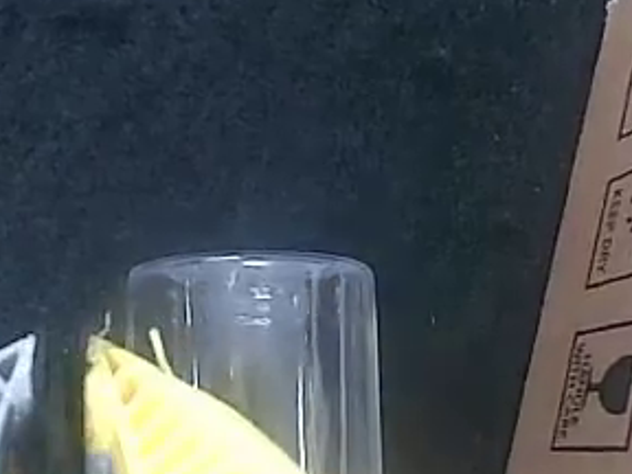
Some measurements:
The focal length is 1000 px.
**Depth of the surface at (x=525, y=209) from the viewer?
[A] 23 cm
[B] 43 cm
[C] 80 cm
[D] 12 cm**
A

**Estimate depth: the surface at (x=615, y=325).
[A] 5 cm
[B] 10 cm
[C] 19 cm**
C

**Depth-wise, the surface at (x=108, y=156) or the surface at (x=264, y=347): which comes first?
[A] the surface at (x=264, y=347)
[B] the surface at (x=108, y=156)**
A

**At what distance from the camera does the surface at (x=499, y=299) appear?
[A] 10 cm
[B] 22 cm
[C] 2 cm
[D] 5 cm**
B

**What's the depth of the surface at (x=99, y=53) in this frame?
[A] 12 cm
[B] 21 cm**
B

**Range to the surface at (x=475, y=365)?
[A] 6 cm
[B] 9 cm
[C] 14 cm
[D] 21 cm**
D

